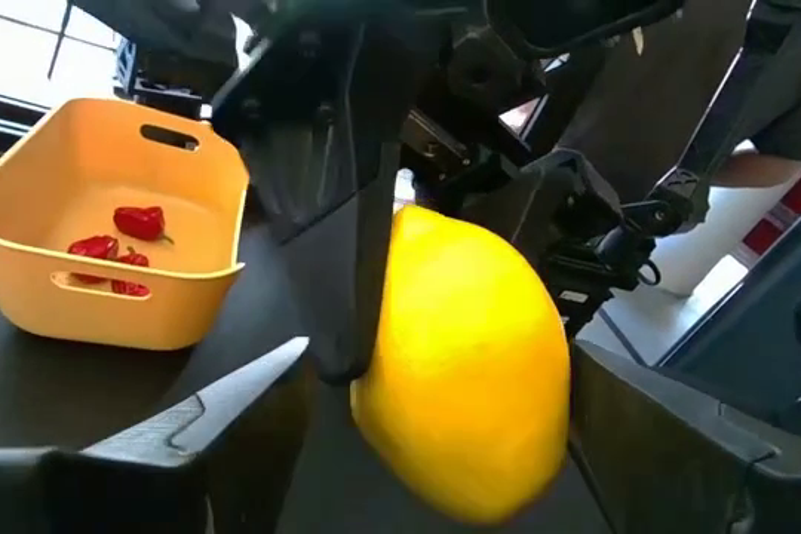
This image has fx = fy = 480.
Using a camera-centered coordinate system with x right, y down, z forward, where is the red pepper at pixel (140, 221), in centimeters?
(-19.7, -3.8, 36.7)
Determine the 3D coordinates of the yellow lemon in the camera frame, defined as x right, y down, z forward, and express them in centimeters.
(1.2, 2.2, 8.8)
